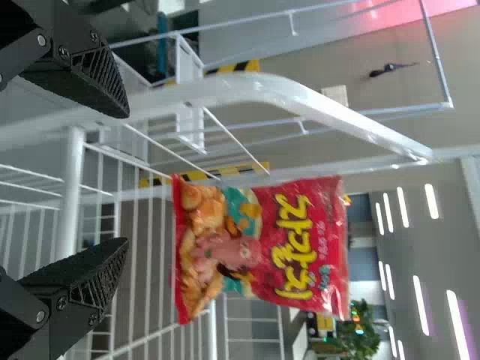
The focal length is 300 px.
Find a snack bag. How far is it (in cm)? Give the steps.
Position in the image: (271, 243)
Opposite edges: (176, 249), (346, 245)
Size in the image = sqrt((346 - 176)^2 + (249 - 245)^2) = 170 px
Actual size ≈ 20.6 cm
Depth = focal length * actual size / size in the image = 300 * 20.6 / 170 = 36.4 cm
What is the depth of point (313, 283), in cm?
33.7
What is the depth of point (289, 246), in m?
0.34
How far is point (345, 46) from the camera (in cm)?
153.5
